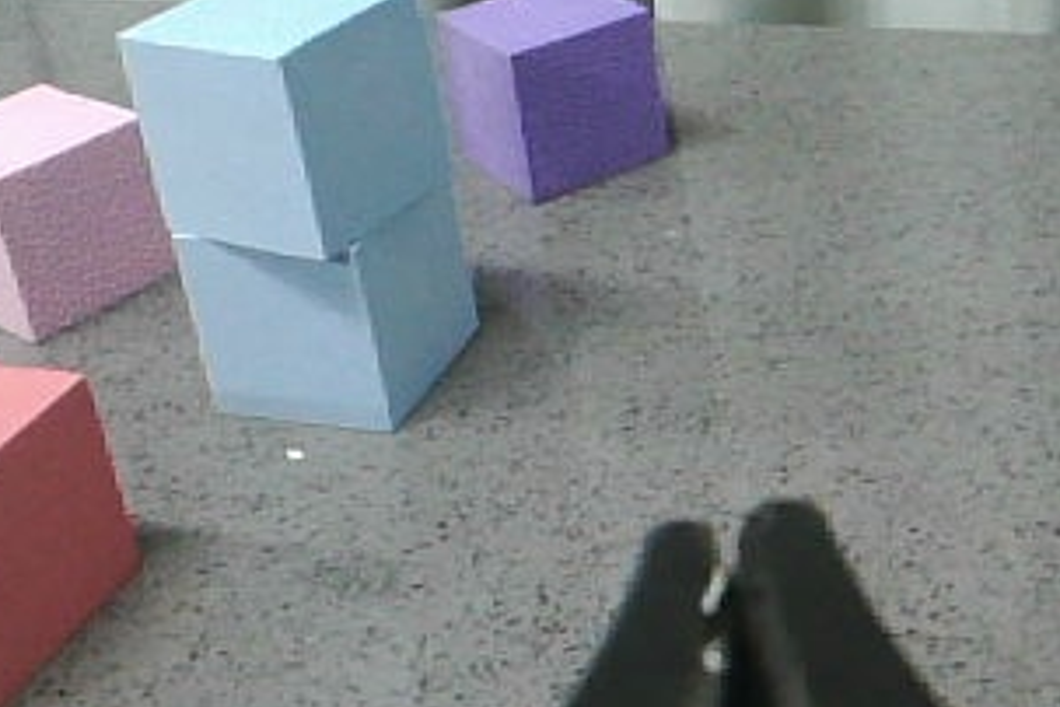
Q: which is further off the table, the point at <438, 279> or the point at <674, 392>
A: the point at <438, 279>
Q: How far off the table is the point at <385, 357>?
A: 2.3 centimeters
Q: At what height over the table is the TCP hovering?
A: 19.9 centimeters
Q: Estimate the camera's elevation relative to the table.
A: 27.9 centimeters
